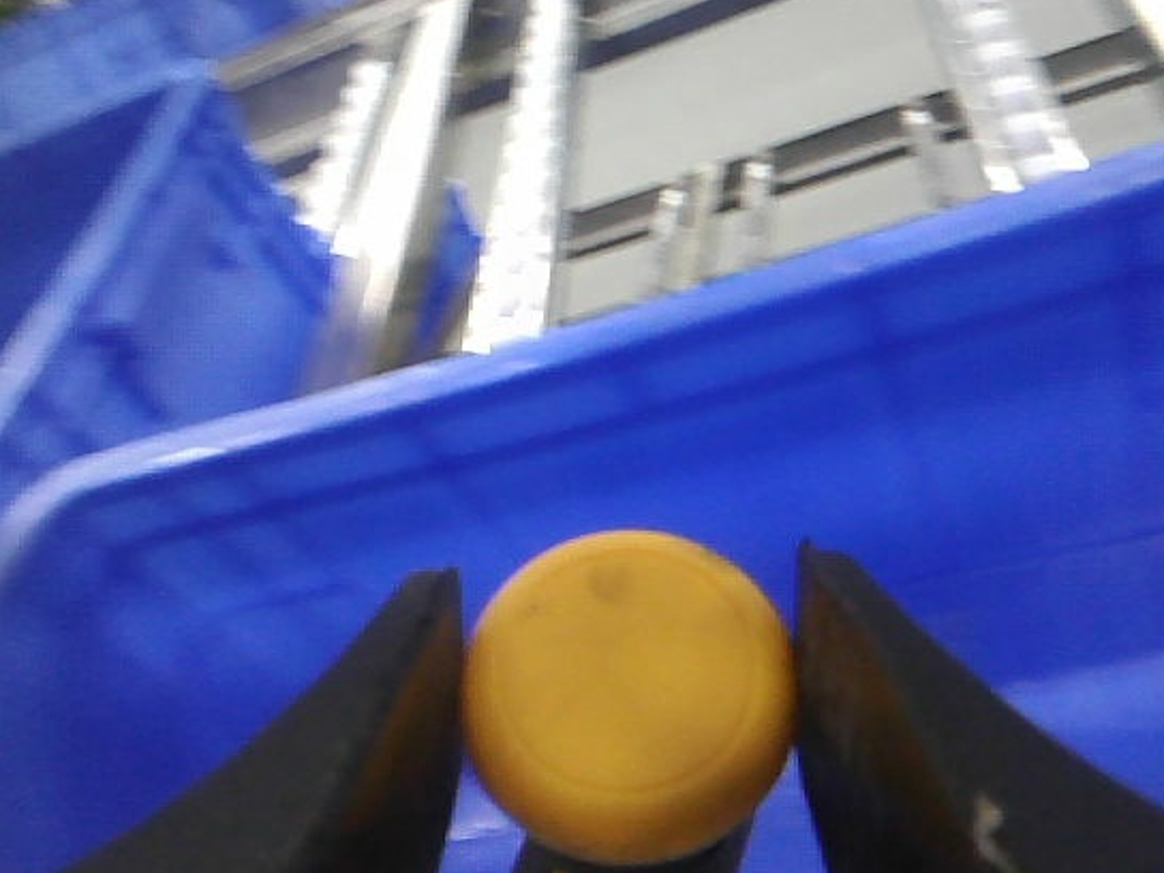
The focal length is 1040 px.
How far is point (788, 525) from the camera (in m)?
0.34
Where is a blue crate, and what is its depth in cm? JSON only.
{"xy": [829, 422], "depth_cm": 30.9}
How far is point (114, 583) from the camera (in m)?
0.36
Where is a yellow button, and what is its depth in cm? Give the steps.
Location: (630, 692)
Edge pixels: (463, 711), (794, 711)
Size in the image = 794 − 463 = 331 px
Real size ≈ 3.4 cm
Depth = focal length × real size ÷ size in the image = 1040 × 3.4 ÷ 331 = 10.7 cm
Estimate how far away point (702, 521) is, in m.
0.34
